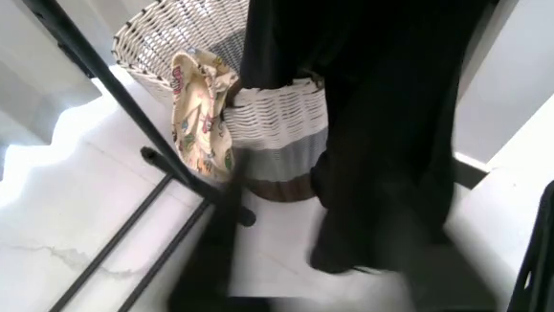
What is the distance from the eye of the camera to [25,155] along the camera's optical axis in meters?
0.988

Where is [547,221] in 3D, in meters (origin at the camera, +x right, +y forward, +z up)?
(0.241, 0.269, -0.058)

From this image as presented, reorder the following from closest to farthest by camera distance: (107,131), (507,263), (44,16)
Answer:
(44,16) → (507,263) → (107,131)

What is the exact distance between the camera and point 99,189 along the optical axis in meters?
0.910

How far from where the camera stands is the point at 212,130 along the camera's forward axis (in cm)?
44.5

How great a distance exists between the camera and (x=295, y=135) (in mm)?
536

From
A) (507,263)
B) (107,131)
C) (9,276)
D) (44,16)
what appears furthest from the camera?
(107,131)

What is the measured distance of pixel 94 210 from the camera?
2.876 feet

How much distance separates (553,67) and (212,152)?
54.6 centimetres

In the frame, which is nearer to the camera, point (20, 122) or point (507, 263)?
point (507, 263)

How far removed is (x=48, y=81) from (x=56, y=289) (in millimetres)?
609

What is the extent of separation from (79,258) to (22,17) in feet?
2.147

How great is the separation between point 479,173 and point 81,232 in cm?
104.4

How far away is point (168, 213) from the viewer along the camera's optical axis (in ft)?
2.787

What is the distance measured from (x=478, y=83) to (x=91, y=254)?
0.975m

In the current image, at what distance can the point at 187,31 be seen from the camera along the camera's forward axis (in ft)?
2.102

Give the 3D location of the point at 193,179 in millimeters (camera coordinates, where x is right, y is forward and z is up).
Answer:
(-219, 831, -62)

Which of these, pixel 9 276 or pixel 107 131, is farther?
pixel 107 131

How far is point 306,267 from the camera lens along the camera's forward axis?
2.430 feet

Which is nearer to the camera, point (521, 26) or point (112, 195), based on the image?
point (521, 26)

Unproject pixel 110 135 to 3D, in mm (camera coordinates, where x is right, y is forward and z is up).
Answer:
(-530, 1005, 66)

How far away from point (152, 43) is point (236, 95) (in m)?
0.296

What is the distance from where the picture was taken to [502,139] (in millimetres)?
642
